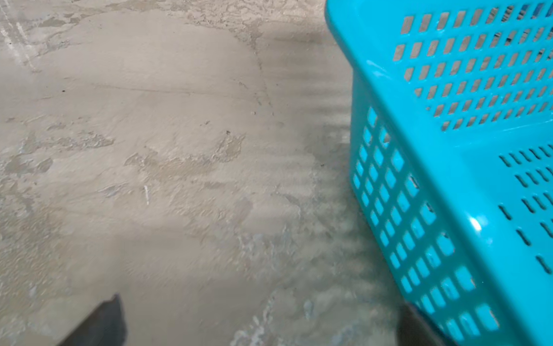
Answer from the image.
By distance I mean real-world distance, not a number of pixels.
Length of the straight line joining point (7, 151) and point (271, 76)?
Approximately 178 millimetres.
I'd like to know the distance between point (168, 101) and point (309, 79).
Approximately 107 millimetres.
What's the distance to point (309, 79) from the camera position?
Approximately 254 millimetres.
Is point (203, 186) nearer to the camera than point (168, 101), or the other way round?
Point (203, 186).
